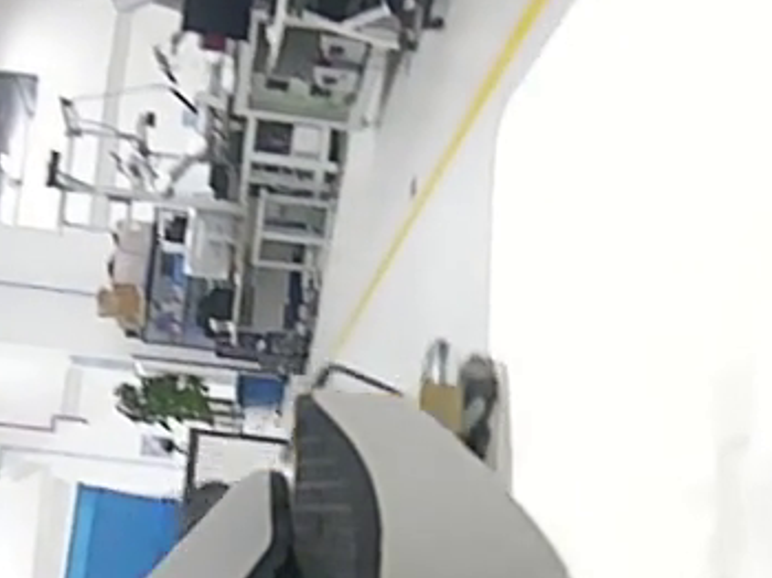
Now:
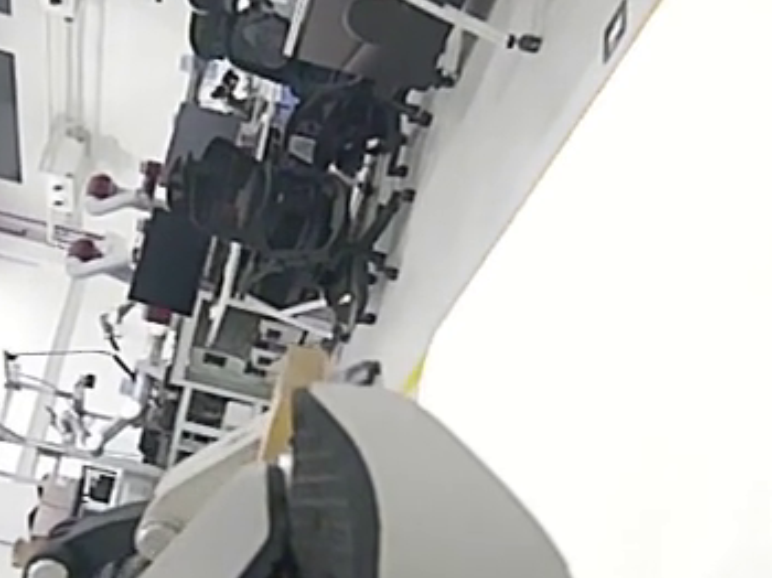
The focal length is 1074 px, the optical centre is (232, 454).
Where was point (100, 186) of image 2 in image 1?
out of view
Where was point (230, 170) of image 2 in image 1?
out of view
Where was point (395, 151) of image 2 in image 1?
out of view
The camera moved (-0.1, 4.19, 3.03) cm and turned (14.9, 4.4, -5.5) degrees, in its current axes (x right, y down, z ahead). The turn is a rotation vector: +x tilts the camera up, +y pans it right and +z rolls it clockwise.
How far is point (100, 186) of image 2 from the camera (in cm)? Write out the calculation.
Same point in image 1: out of view, so can't triangulate
Depth ≈ 553.0 cm
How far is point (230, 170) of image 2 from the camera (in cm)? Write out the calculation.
Same point in image 1: out of view, so can't triangulate
Depth ≈ 447.4 cm
